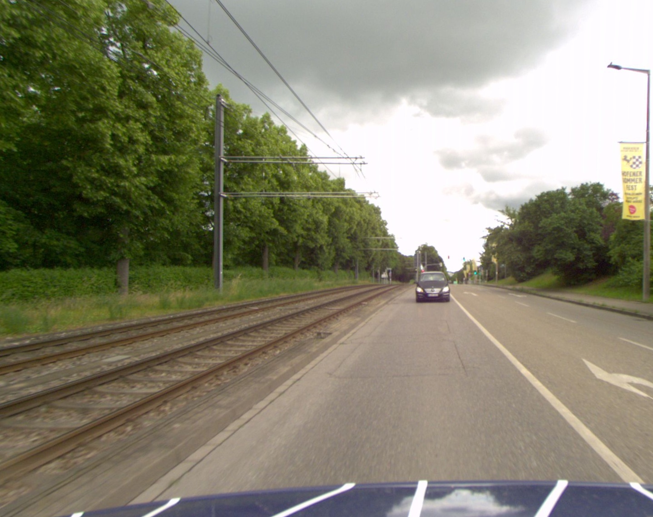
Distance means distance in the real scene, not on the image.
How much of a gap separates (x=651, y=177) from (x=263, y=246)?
29.1 m

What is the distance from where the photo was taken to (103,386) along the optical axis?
7170 millimetres

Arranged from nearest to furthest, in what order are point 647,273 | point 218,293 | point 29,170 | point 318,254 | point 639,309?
point 639,309 < point 647,273 < point 29,170 < point 218,293 < point 318,254

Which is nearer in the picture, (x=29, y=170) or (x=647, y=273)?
(x=647, y=273)

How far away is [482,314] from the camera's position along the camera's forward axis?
48.6 ft

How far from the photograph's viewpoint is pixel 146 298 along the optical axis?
62.8ft

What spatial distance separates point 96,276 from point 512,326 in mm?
16862

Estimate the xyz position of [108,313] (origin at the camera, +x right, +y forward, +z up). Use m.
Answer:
(-7.07, 16.27, -1.93)

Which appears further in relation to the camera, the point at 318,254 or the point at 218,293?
the point at 318,254

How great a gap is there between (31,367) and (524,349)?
9.12 meters

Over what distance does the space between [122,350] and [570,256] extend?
26.3m

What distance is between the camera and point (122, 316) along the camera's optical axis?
49.3 ft

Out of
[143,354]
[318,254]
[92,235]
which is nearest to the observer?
[143,354]

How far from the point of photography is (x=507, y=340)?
906cm

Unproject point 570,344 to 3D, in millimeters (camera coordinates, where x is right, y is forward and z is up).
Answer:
(5423, 8154, -1914)

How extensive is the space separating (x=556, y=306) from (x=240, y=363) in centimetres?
1625

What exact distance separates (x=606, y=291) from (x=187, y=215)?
24.8 meters

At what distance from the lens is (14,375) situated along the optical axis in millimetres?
8343

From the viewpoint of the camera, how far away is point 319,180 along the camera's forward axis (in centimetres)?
4188

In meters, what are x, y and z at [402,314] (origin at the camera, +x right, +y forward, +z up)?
(3.03, 15.58, -2.18)

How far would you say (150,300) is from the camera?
1859 centimetres

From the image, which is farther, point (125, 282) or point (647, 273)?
point (125, 282)

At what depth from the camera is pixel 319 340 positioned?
10012mm
